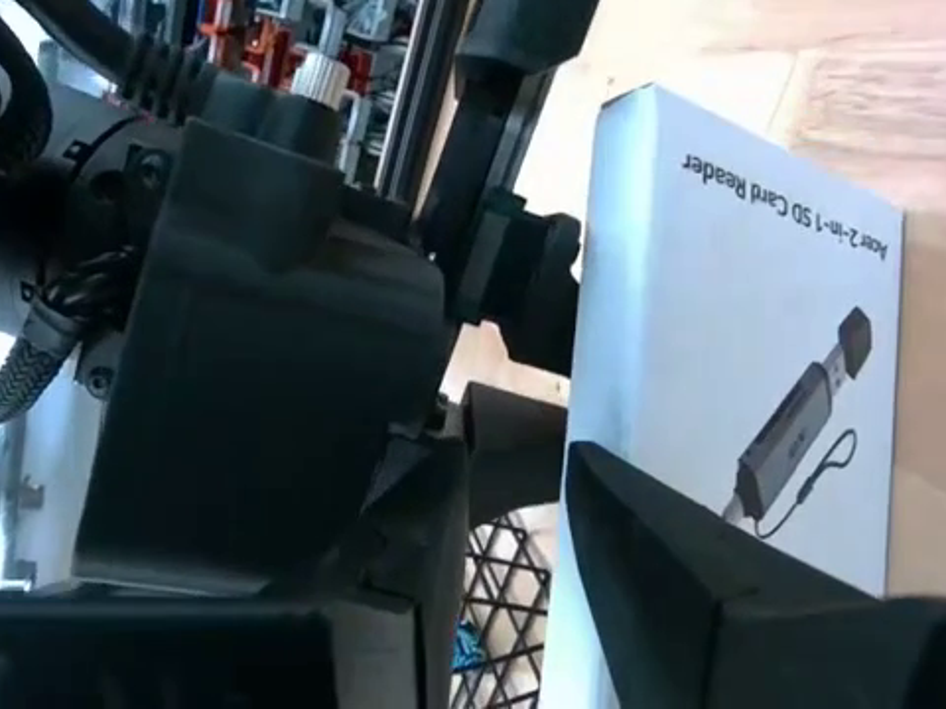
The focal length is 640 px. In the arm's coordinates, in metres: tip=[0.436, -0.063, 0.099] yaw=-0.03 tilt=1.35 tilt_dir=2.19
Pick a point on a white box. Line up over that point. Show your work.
White box: pixel (745, 249)
Spot straight below the gripper: (772, 501)
Error right in the image ≈ 0.022 m, ignoring height (the point only appears left of the landing spot because of the viewpoint)
Error up in the image ≈ 0.043 m
Image right, in the arm's axes = (cos(yaw), sin(yaw)) = (cos(-0.03), sin(-0.03)) = (1.000, -0.030)
Image up, in the arm's axes = (-sin(yaw), cos(yaw)) = (0.030, 1.000)
Move = error right × image right + error up × image up = 0.022 × (1.000, -0.030) + 0.043 × (0.030, 1.000) = (0.023, 0.042) m
Goal = tip + move = (0.436, -0.063) + (0.023, 0.042) = (0.459, -0.021) m
Distance to move = √(0.023² + 0.042²) = 0.048 m
Lined up already (within 0.02 m)? 0.048 ≥ 0.02, so no
